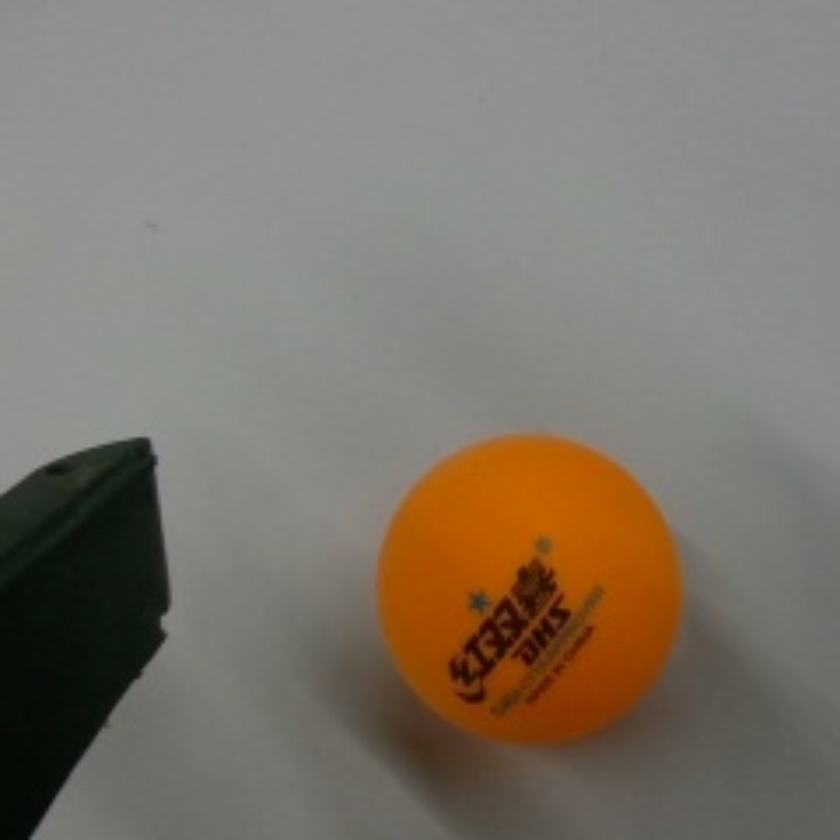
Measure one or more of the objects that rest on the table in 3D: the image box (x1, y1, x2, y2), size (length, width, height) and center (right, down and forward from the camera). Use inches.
- orange ping pong ball: [378, 434, 682, 742], [1.4, 1.3, 1.5], [0.5, 1.0, 3.9] in

